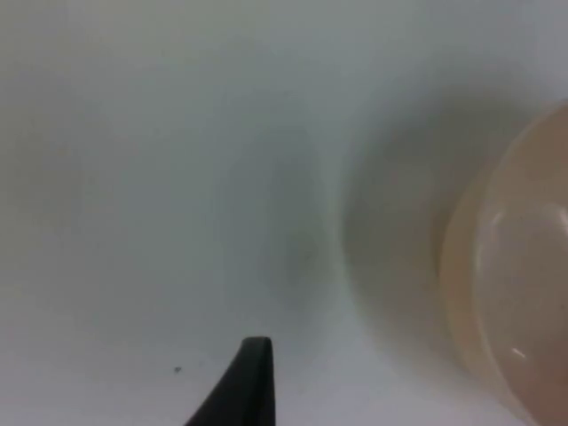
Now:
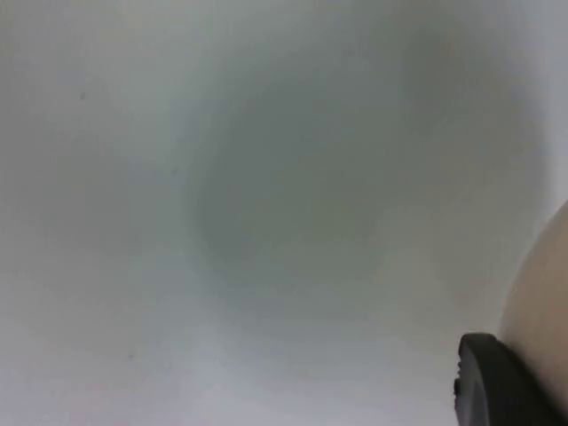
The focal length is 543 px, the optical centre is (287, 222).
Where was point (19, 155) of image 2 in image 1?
[251, 122]
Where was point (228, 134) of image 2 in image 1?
[376, 115]
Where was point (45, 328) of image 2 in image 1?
[261, 232]
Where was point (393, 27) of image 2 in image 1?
[485, 49]
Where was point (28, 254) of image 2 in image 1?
[254, 183]
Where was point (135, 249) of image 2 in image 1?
[316, 186]
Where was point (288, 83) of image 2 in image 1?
[415, 84]
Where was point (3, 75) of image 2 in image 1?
[245, 74]
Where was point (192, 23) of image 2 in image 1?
[354, 45]
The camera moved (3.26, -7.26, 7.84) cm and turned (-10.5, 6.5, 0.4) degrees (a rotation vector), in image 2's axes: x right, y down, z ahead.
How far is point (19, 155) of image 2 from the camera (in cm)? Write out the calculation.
Same point in image 1: (251, 122)
Lens distortion: small
With the camera's turn undone = (251, 122) rotated by (10.5, -6.5, -0.4) degrees = (183, 12)
Shift in x = 183 - 19 = 164 px
Pixels from centre = 183 - 287 = -104 px
Depth = (focal length * move right - pixels from centre * move ahead) / shift = (543 * 3.26 - (-104) * 7.84) / 164 = (1770.18 - (-815.36)) / 164 = 2585.54 / 164 = 15.8 cm
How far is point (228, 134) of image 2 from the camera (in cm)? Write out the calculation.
Same point in image 1: (376, 115)
Lens distortion: small
With the camera's turn undone = (376, 115) rotated by (10.5, -6.5, -0.4) degrees = (315, 8)
Shift in y = 8 - 134 = -126 px
Pixels from centre = 8 - 222 = -214 px
Depth = (focal length * move down - pixels from centre * move ahead) / shift = (543 * (-7.26) - (-214) * 7.84) / (-126) = (-3942.18 - (-1677.76)) / (-126) = -2264.42 / (-126) = 18.0 cm
